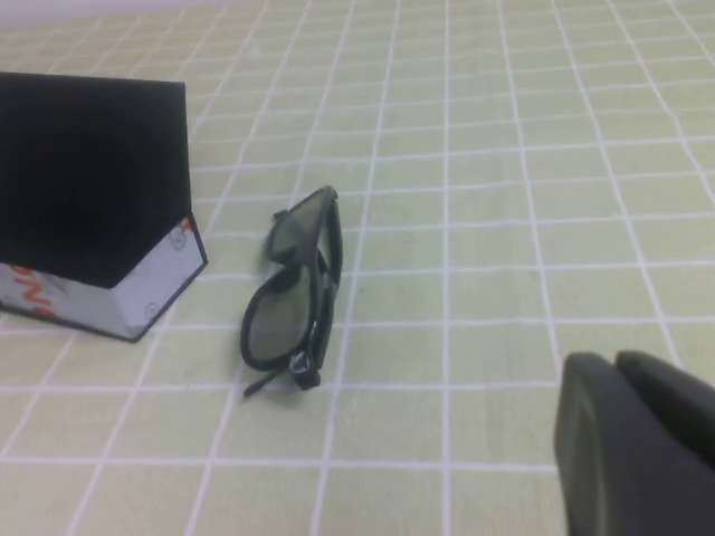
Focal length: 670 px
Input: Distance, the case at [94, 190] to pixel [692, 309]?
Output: I get 30.2 centimetres.
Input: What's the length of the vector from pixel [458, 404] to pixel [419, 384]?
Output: 2.0 centimetres or so.
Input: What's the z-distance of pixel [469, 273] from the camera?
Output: The depth is 34.8 centimetres.
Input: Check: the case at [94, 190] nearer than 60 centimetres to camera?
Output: Yep.
